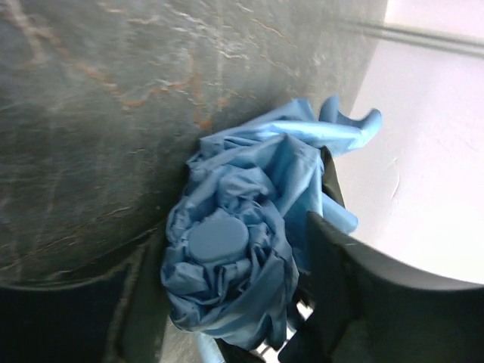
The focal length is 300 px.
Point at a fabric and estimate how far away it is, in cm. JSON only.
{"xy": [258, 170], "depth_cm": 14.1}
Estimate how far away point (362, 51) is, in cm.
52.4
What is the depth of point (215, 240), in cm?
11.7
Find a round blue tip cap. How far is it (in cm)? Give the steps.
Location: (219, 241)
Endpoints: (188, 240), (247, 240)
Apparent span = 247 − 188 = 59 px
Real span ≈ 2.3 cm
Depth = focal length × real span / apparent span = 300 × 2.3 / 59 = 11.7 cm
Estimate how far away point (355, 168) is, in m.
0.739
